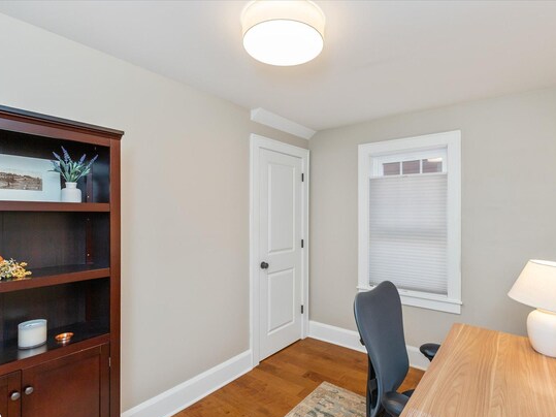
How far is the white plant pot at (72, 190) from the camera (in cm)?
154.3
